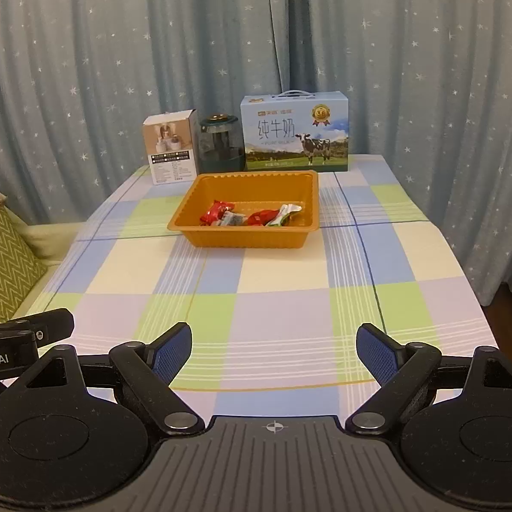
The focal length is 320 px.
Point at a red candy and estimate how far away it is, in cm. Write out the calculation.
Pixel: (264, 215)
Endpoints: (248, 217), (275, 217)
Size in pixels = 275 - 248 = 27 px
True size ≈ 5.3 cm
Depth = focal length · true size / size in pixels = 320 · 5.3 / 27 = 62.8 cm
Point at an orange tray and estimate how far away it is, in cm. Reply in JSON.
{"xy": [252, 191], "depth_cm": 71.3}
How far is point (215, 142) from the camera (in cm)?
80.7
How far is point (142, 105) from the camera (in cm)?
93.6
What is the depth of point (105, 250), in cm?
62.8
